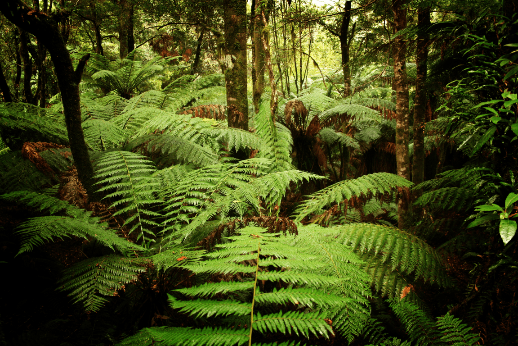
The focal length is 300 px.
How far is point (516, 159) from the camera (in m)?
2.639
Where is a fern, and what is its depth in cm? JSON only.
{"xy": [343, 271], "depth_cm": 264.8}
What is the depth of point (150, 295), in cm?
243.4
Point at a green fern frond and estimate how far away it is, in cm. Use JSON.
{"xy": [62, 224], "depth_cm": 237.8}
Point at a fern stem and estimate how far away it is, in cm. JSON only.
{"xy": [135, 202], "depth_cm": 312.5}
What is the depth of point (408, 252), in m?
3.107
